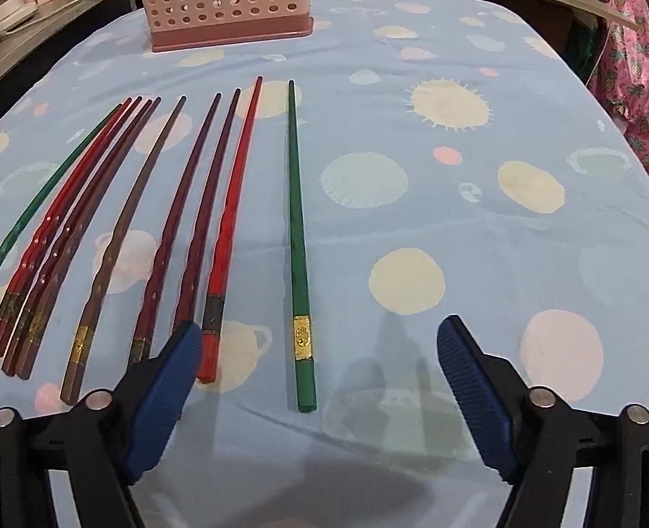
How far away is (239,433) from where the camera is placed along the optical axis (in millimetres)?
132

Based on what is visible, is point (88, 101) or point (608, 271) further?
point (88, 101)

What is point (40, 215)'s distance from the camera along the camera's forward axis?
0.201 meters

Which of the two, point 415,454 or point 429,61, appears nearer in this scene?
point 415,454

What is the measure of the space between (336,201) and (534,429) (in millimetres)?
153

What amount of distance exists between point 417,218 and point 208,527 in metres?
0.173

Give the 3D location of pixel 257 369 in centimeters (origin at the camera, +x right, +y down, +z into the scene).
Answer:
(-2.8, 4.4, 14.7)

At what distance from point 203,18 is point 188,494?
0.399 metres

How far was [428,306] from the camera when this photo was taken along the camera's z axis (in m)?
0.160

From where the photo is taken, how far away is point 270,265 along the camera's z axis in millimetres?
176

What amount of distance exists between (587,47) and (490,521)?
99.7 cm

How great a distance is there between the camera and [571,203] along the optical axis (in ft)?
0.624

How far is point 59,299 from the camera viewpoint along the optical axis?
0.164 meters

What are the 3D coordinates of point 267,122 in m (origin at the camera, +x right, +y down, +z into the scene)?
(-0.040, -0.097, 0.239)

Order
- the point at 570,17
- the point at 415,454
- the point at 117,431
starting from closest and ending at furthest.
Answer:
the point at 117,431, the point at 415,454, the point at 570,17

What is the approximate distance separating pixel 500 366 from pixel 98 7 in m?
0.726

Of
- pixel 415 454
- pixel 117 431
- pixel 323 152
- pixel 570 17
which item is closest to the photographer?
pixel 117 431

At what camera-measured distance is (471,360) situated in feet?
0.302

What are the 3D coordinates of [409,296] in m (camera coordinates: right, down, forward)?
(0.038, 0.015, 0.164)

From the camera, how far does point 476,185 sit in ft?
0.654

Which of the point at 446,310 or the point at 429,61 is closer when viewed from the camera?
the point at 446,310

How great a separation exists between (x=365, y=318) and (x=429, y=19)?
1.261ft

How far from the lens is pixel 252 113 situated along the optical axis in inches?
9.56
